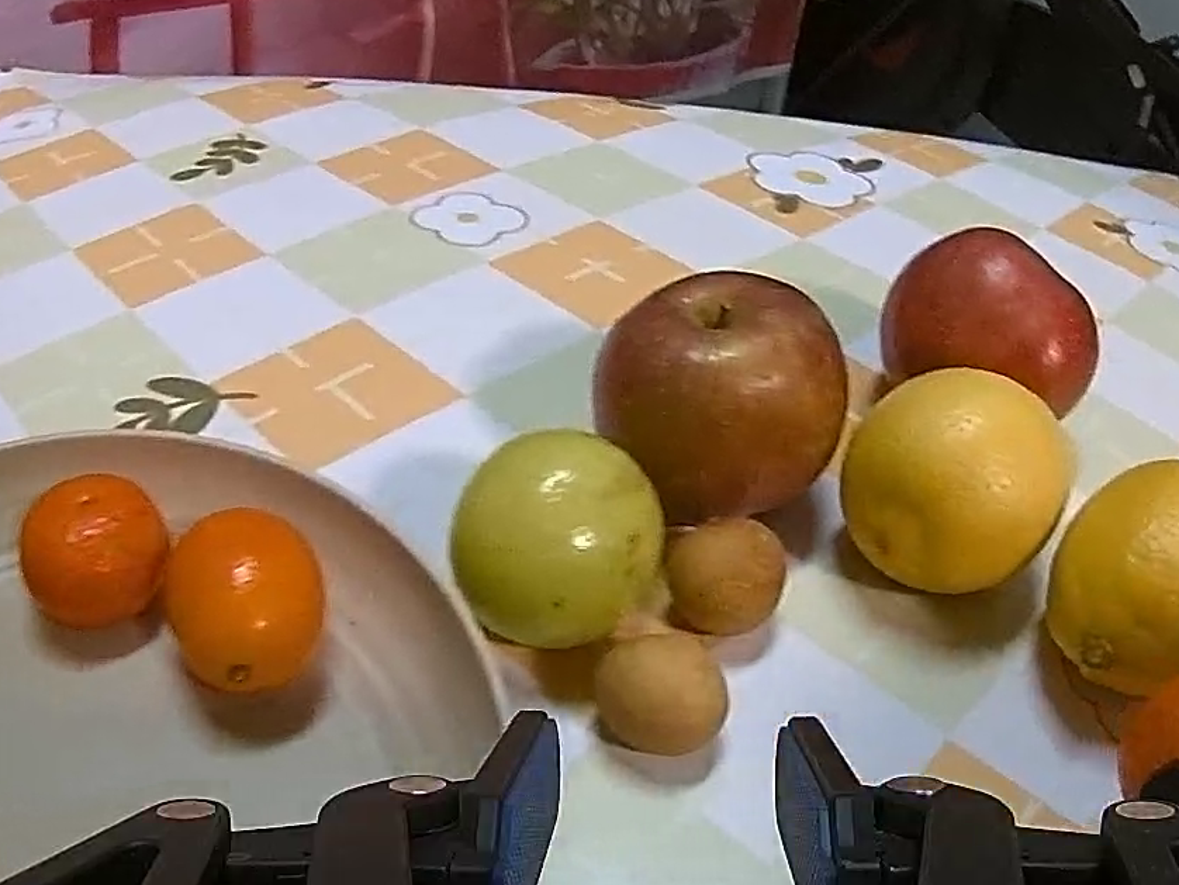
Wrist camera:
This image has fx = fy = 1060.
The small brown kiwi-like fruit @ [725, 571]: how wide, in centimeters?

Approximately 2.7 centimeters.

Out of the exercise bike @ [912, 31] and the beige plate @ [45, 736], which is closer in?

The beige plate.

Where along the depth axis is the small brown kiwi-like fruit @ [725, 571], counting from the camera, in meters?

Approximately 0.238 meters.

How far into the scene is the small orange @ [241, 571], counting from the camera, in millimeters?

Approximately 200 millimeters.

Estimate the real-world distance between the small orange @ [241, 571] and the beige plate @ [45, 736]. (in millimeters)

Approximately 62 millimeters.

